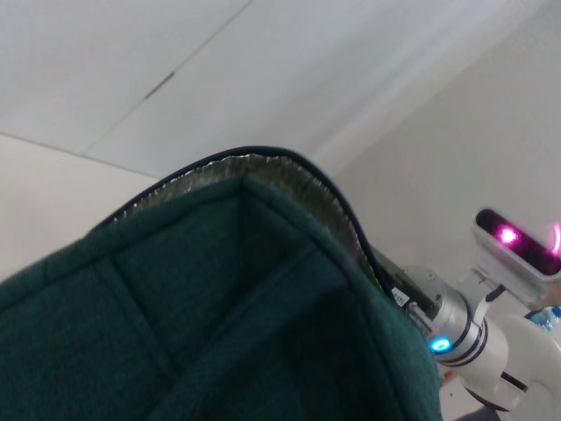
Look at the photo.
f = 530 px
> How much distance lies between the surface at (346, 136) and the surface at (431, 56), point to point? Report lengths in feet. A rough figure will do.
1
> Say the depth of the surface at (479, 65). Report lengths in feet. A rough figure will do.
5
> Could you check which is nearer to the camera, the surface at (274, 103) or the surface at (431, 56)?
surface at (274, 103)
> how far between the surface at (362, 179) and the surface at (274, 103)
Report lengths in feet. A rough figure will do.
3
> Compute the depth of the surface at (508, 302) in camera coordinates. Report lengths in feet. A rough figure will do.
6
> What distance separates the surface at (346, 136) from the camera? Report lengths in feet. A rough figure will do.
5
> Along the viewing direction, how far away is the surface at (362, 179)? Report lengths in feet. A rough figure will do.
6
